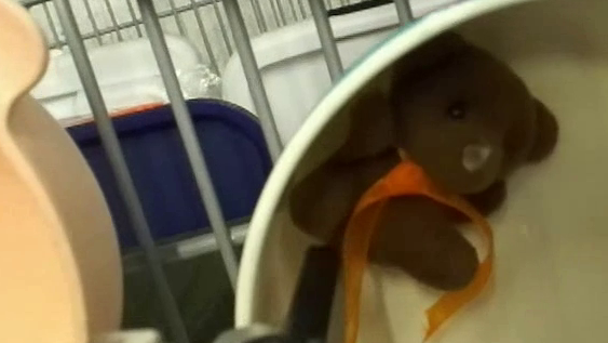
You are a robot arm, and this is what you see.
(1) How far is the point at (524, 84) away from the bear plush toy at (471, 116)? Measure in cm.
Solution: My estimate is 1.4 cm.
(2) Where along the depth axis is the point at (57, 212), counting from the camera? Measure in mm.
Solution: I'd estimate 157 mm.
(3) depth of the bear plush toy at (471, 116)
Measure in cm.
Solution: Roughly 16.2 cm.
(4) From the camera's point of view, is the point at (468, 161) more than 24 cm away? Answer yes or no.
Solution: no
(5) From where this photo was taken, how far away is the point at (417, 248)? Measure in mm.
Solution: 179 mm, roughly.
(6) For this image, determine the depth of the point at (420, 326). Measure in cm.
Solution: Around 18.7 cm.
